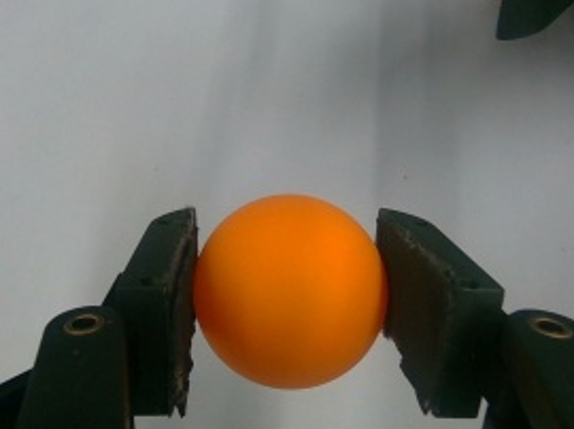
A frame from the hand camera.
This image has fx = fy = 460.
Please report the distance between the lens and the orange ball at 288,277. 2.8 in
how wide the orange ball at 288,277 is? 1.3 in
